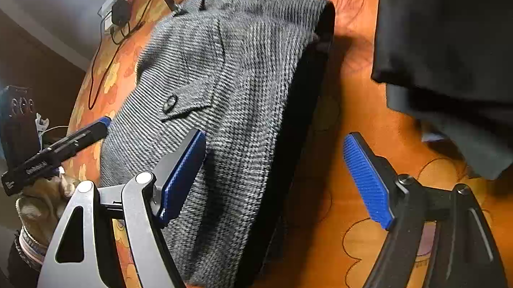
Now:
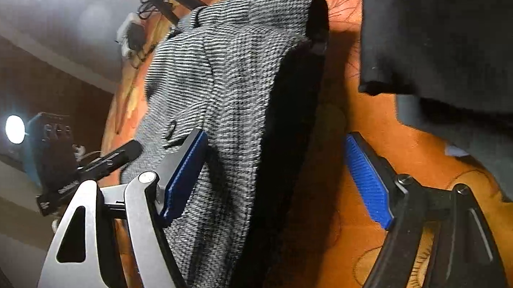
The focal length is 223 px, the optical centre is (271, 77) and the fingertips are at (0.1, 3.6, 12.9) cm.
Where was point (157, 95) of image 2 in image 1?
[152, 70]
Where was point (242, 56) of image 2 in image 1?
[261, 41]
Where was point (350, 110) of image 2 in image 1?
[343, 103]
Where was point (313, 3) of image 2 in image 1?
[326, 7]
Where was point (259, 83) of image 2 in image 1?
[278, 66]
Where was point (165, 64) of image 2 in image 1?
[168, 40]
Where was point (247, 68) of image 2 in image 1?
[266, 52]
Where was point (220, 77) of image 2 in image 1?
[233, 57]
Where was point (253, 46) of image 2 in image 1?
[272, 34]
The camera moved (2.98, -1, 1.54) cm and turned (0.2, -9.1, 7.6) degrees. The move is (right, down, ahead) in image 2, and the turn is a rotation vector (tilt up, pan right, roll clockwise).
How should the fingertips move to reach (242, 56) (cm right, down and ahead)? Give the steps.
Same point in image 1: (261, 41)
Lens distortion: small
Without the rotation = (261, 41) rotated by (-0.2, 9.1, -7.6) degrees = (292, 41)
Parallax in x = 292 - 242 = 50 px
Pixels from centre = 292 - 271 = 21 px
Depth = (focal length * move right - pixels from centre * move ahead) / parallax = (223 * 2.98 - 21 * 1.54) / 50 = (664.54 - 32.34) / 50 = 632.2 / 50 = 12.6 cm
Right of the camera = (x - centre x) * depth / focal length = (242 - 271) * 12.6 / 223 = -1.6 cm
Down from the camera = (y - centre y) * depth / focal length = (56 - 77) * 12.6 / 223 = -1.2 cm
Offset = (right, down, depth) - fingertips = (-1.6, -1.2, 12.6) - (0.1, 3.6, 12.9) = (-1.7, -4.8, -0.3) cm
If I closed now, would that point be between the fingertips? no
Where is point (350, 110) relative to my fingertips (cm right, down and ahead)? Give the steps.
Same point in image 1: (343, 103)
Lens distortion: small
Without the rotation = (343, 103) rotated by (-0.2, 9.1, -7.6) degrees = (388, 93)
Parallax in x = 388 - 350 = 38 px
Pixels from centre = 388 - 271 = 117 px
Depth = (focal length * move right - pixels from centre * move ahead) / parallax = (223 * 2.98 - 117 * 1.54) / 38 = (664.54 - 180.18) / 38 = 484.36 / 38 = 12.7 cm
Right of the camera ~ 4.8 cm
Down from the camera ~ 2.0 cm
Offset = (right, down, depth) - fingertips = (4.8, 2.0, 12.7) - (0.1, 3.6, 12.9) = (4.7, -1.6, -0.2) cm
If I closed now, would that point be between the fingertips? maybe
